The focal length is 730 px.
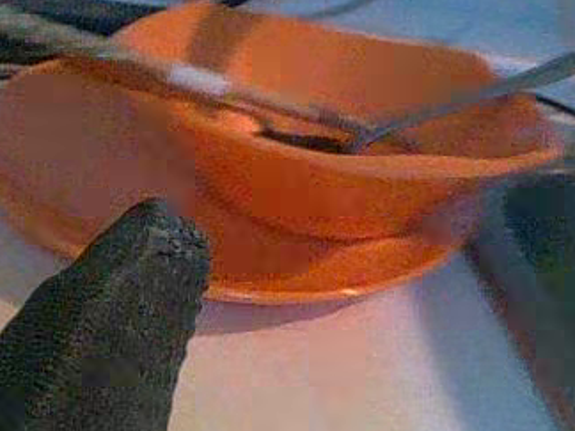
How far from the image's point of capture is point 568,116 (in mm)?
493

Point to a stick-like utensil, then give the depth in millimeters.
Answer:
(66, 48), 233 millimeters

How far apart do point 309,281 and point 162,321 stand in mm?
165

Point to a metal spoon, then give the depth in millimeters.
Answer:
[464,101], 324 millimeters

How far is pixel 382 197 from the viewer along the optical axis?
247 mm

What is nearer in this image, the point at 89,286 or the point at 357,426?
the point at 89,286

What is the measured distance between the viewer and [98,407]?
72 millimetres

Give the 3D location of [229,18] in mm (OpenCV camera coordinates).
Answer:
(-28, -97, 355)

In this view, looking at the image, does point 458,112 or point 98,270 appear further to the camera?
point 458,112

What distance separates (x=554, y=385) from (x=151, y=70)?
0.567ft

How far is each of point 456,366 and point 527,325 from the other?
43 mm

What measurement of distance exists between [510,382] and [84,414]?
0.625 ft

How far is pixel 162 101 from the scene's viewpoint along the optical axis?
0.759ft

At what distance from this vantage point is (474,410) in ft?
0.710

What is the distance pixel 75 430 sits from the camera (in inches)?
2.67

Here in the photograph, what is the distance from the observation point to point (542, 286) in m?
0.294

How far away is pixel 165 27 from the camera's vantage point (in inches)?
12.86

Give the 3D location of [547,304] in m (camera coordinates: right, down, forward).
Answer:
(0.105, 0.036, 0.281)

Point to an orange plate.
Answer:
(66, 180)
